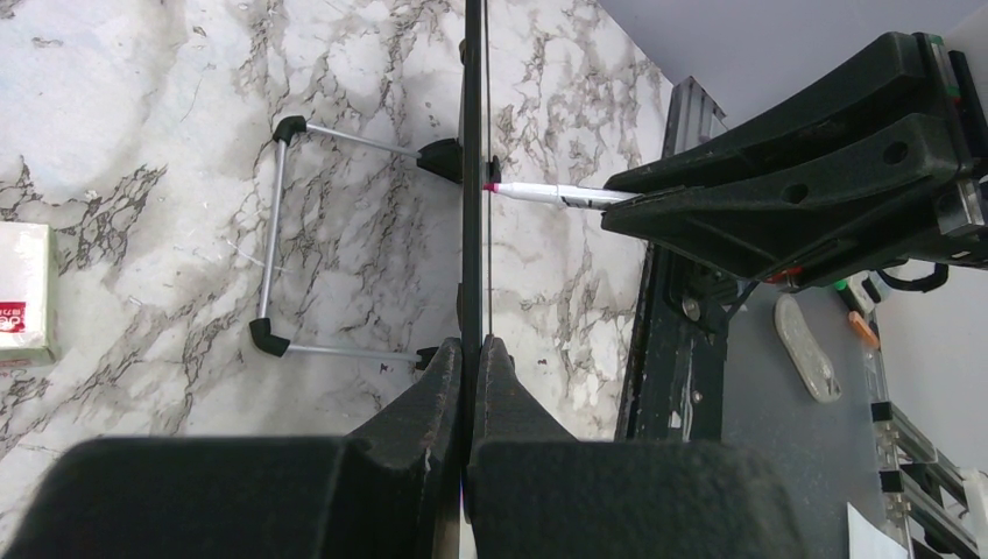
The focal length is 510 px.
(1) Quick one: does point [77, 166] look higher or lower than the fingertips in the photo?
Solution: Higher.
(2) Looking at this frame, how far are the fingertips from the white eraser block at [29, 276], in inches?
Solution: 7.6in.
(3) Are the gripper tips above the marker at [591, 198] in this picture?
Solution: No.
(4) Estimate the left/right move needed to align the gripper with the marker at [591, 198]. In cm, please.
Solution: Right: 5.1cm.
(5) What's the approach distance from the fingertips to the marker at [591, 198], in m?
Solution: 0.100m.
